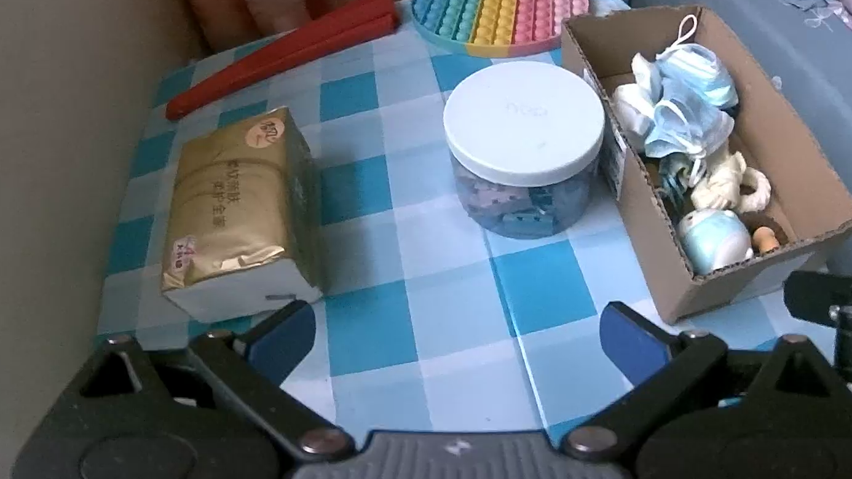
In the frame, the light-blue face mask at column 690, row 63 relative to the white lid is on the right.
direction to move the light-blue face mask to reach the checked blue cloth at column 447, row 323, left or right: left
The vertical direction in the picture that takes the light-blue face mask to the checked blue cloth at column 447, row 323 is down.
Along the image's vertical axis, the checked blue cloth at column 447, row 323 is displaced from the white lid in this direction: down.
